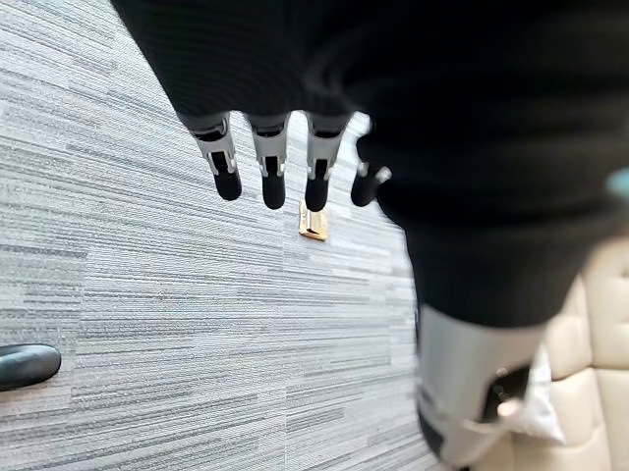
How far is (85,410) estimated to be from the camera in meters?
0.501

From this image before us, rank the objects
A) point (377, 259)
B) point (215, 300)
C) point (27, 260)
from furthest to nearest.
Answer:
point (377, 259), point (215, 300), point (27, 260)

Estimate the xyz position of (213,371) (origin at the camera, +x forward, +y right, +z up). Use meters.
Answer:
(0.650, -0.224, -0.247)

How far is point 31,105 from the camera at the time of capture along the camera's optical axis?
0.509m

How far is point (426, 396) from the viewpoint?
0.229 feet

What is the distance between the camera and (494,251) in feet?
0.156

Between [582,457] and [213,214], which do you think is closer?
[213,214]

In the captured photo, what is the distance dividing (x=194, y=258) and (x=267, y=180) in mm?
531

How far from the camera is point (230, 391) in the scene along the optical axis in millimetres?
667

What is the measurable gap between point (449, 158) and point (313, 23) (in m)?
0.032

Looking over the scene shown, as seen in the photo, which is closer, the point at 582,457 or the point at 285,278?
the point at 285,278

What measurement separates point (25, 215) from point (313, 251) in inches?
23.06

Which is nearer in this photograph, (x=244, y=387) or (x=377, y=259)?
(x=244, y=387)

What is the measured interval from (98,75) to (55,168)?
204 mm

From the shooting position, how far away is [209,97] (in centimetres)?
8.0

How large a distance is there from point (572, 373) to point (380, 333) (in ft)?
2.360

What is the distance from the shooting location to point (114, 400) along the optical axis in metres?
0.529

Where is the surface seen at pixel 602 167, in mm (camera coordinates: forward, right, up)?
(44, 41, 13)

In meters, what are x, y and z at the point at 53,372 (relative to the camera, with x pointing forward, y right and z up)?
(0.478, -0.414, -0.184)

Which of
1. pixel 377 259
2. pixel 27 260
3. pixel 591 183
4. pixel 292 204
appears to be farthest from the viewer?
pixel 377 259

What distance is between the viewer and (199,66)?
0.068 metres

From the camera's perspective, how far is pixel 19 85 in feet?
1.644

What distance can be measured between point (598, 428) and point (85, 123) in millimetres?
1914
